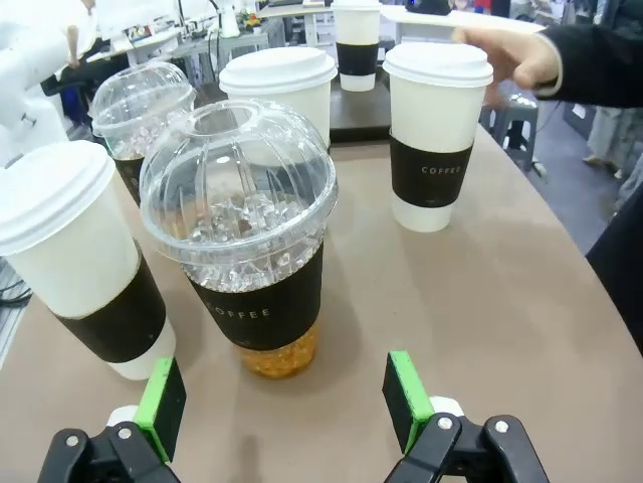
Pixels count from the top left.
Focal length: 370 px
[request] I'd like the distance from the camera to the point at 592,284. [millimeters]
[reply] 235
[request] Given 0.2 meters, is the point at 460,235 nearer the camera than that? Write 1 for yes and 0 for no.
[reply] 0
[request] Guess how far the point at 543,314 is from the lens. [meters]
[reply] 0.234
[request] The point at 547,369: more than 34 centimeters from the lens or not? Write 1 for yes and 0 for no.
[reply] 0
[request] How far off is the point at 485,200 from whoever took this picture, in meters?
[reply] 0.346
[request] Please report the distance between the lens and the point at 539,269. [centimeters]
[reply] 26.4
